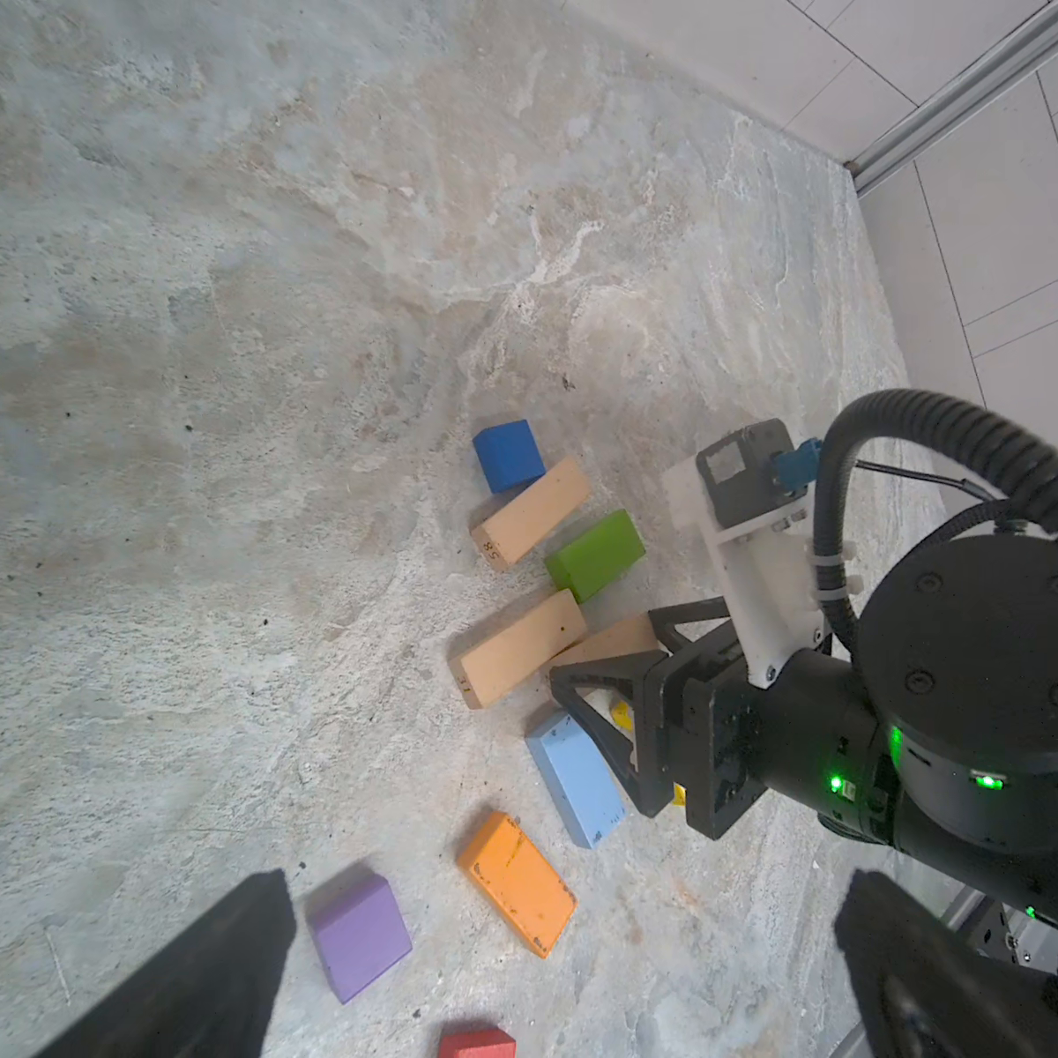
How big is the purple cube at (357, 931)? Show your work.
True span ≈ 3.2 cm
Opposite edges: (336, 899), (383, 972)
Span in pixels = √((383 - 336)² + (972 - 899)²) = 87 px
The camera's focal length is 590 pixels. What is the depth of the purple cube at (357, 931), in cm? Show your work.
Depth = focal length · true span / span in pixels = 590 · 3.2 / 87 = 21.7 cm
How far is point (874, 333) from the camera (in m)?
0.66
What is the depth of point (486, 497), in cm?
31.9
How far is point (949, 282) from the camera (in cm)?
70.8
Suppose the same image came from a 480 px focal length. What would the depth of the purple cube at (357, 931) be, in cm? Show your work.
Depth = focal length · true span / span in pixels = 480 · 3.2 / 87 = 17.7 cm
